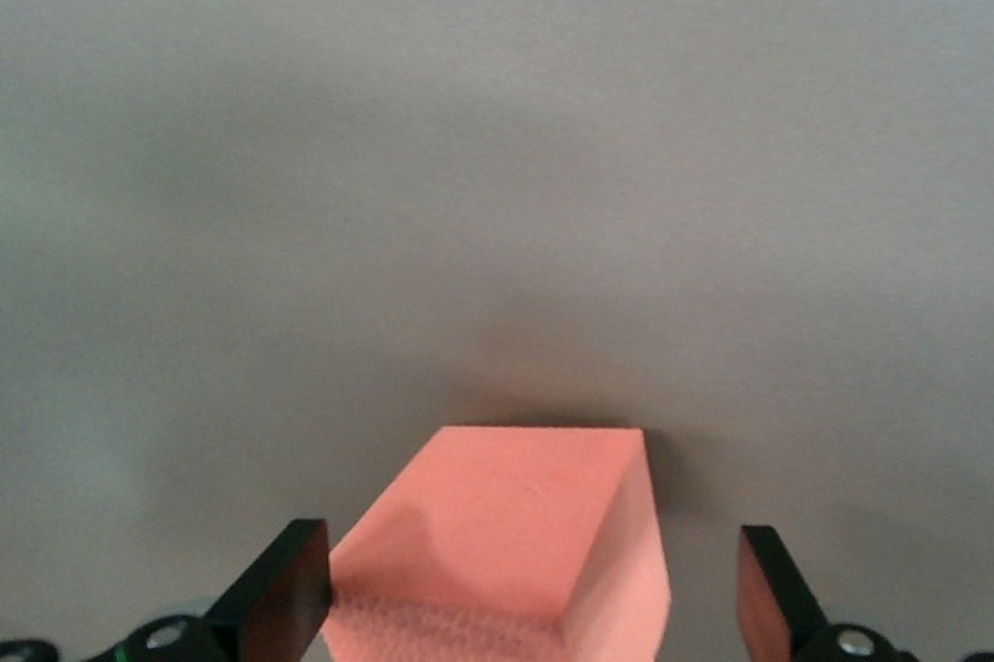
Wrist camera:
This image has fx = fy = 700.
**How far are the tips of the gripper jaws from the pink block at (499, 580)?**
27mm

